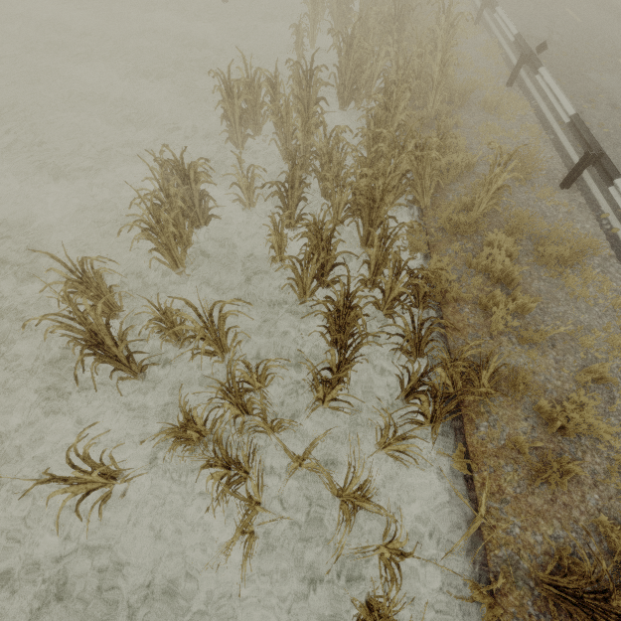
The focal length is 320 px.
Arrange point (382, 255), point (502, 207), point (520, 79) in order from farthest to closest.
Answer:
1. point (520, 79)
2. point (502, 207)
3. point (382, 255)

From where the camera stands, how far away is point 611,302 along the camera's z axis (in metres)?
5.65

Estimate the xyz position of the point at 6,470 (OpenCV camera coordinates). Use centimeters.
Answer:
(-418, 220, 438)

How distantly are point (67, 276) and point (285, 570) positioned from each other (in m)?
4.85

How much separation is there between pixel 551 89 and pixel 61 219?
40.6ft

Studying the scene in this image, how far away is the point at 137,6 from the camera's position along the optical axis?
44.1 feet

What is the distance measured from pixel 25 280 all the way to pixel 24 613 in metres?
5.14

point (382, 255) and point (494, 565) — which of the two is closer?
point (494, 565)

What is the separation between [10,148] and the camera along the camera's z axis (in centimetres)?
809

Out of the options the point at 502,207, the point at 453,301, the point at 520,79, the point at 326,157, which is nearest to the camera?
the point at 453,301

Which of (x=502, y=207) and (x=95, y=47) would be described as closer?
(x=502, y=207)

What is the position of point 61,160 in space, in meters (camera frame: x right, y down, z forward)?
(-6.18, -3.71, 7.93)

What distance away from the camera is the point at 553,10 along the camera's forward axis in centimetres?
1336

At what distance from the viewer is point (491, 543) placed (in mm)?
3842

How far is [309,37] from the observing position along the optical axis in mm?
11103

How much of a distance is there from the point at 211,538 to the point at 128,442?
178cm

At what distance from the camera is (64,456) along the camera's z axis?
4499mm

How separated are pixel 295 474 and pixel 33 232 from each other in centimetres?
715

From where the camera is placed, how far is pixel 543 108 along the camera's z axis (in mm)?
9043

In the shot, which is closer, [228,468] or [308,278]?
[228,468]

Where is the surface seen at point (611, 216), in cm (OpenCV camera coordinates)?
(634, -199, 667)

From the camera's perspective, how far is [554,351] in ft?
16.7

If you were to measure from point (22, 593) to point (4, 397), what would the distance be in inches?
104
